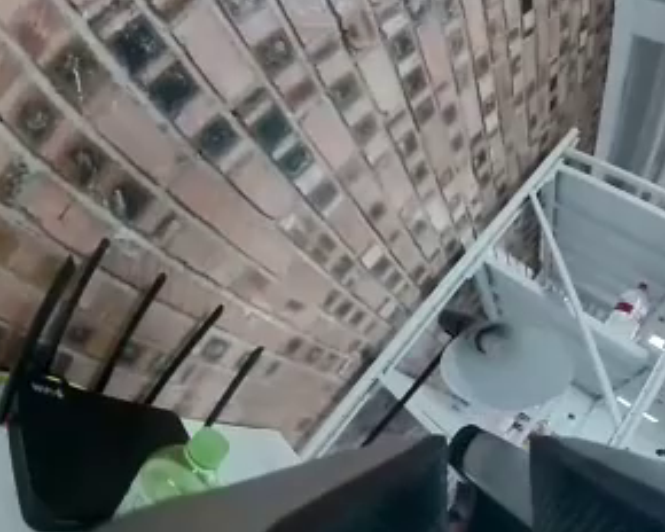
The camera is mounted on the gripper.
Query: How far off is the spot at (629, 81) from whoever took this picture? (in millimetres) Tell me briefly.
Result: It's about 1346 millimeters away.
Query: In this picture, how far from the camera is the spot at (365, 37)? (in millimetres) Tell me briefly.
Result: 486 millimeters or so.
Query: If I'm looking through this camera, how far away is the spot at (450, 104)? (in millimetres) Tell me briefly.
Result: About 654 millimeters.
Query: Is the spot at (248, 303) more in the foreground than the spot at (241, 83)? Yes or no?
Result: no
